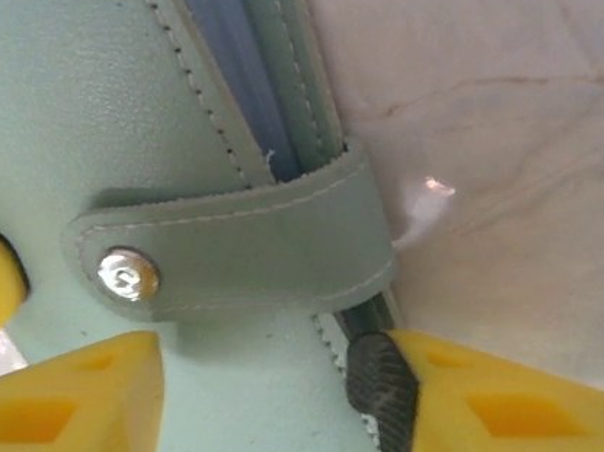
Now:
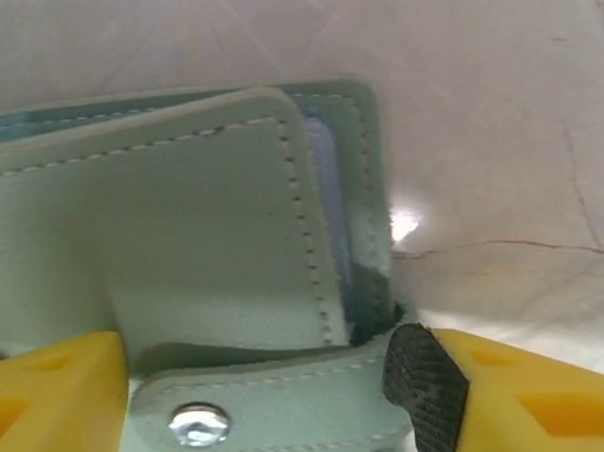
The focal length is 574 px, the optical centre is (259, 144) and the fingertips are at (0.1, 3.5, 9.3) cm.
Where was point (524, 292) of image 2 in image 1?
[516, 148]
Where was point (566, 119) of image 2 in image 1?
out of view
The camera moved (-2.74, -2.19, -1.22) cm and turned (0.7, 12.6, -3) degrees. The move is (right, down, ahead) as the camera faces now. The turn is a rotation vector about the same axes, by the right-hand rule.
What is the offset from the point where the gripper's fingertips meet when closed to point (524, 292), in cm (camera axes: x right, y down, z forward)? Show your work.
In image 1: (516, 148)
Lens distortion: small
Without the rotation = (516, 148) rotated by (-0.7, -12.6, 3) degrees = (375, 164)
Shift in x = 375 - 524 = -149 px
Pixels from centre = 375 - 259 = 116 px
Depth = (focal length × move right - pixels from centre × move ahead) / shift = (574 × (-2.74) - 116 × (-1.22)) / (-149) = (-1572.76 - (-141.52)) / (-149) = -1431.24 / (-149) = 9.6 cm
Right of the camera = (x - centre x) × depth / focal length = (524 - 259) × 9.6 / 574 = 4.4 cm
Down from the camera = (y - centre y) × depth / focal length = (292 - 144) × 9.6 / 574 = 2.5 cm
From the fingertips = (right, down, depth) - fingertips = (4.4, 2.5, 9.6) - (0.1, 3.5, 9.3) = (4.3, -1.0, 0.3) cm
Between the fingers? maybe
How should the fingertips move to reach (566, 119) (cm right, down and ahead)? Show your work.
In image 1: out of view, so can't triangulate
Estimated depth ≈ 8.2 cm
Right of the camera = (x - centre x) × depth / focal length = (566 - 259) × 8.2 / 574 = 4.4 cm
Down from the camera = (y - centre y) × depth / focal length = (119 - 144) × 8.2 / 574 = -0.4 cm
From the fingertips = (right, down, depth) - fingertips = (4.4, -0.4, 8.2) - (0.1, 3.5, 9.3) = (4.3, -3.9, -1.1) cm
Between the fingers? no
